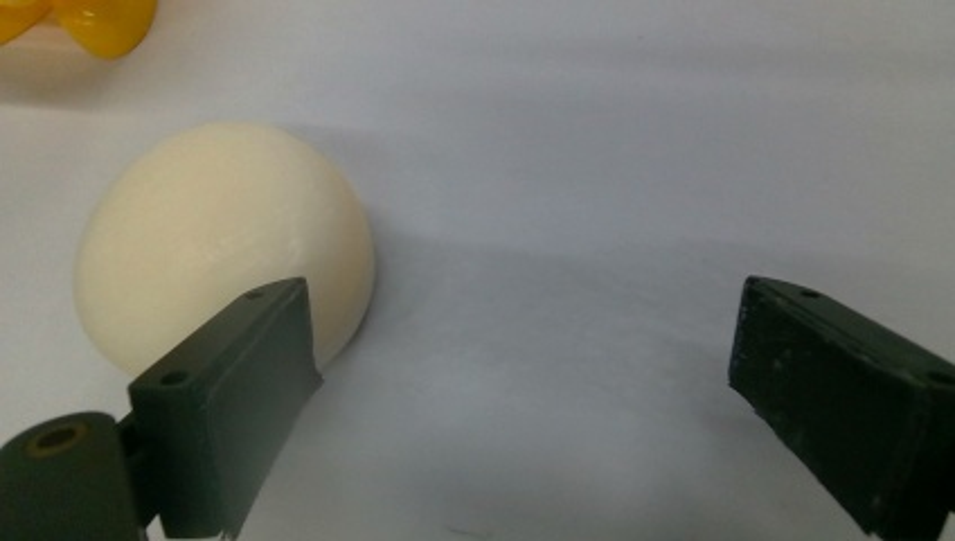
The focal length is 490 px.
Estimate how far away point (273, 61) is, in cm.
17.1
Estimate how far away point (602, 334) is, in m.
0.12
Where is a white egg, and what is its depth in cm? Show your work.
Pixel: (230, 215)
Endpoints: (79, 253), (369, 239)
Size in pixels = sqrt((369 - 79)**2 + (253 - 239)**2) = 290 px
Real size ~ 6.5 cm
Depth = focal length * real size / size in pixels = 490 * 6.5 / 290 = 11.0 cm
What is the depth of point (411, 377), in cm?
12.9
